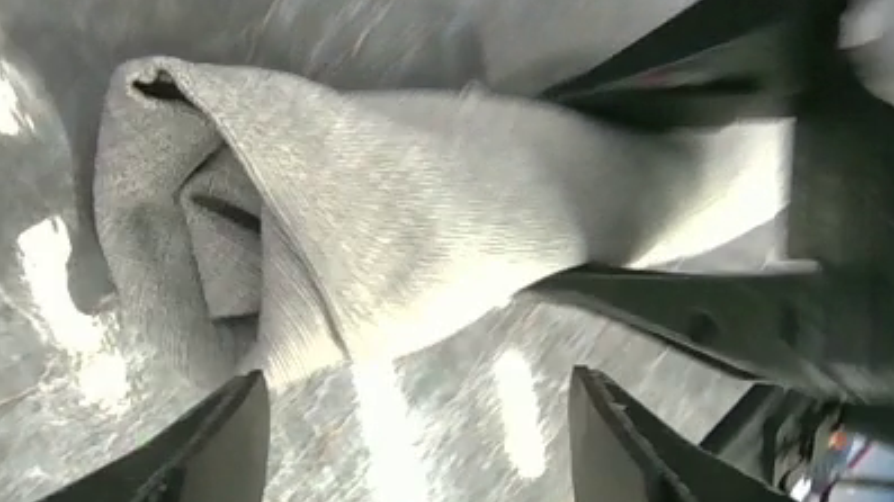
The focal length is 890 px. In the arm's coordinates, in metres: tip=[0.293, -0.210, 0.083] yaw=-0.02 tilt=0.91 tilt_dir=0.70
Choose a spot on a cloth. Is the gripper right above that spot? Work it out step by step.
Cloth: pixel (291, 223)
Spot straight below the gripper: (296, 338)
Gap right in the image ≈ 0.002 m
Gap up in the image ≈ 0.023 m
Image right, in the arm's axes = (cos(yaw), sin(yaw)) = (cos(-0.02), sin(-0.02)) = (1.000, -0.020)
Image up, in the arm's axes = (-sin(yaw), cos(yaw)) = (0.020, 1.000)
Move = gap right · image right + gap up · image up = 0.002 · (1.000, -0.020) + 0.023 · (0.020, 1.000) = (0.002, 0.023) m
Goal = tip + move = (0.293, -0.210) + (0.002, 0.023) = (0.295, -0.187) m
Length of the move = √(0.002² + 0.023²) = 0.023 m
Lined up (within 0.02 m)? 0.023 ≥ 0.02, so no
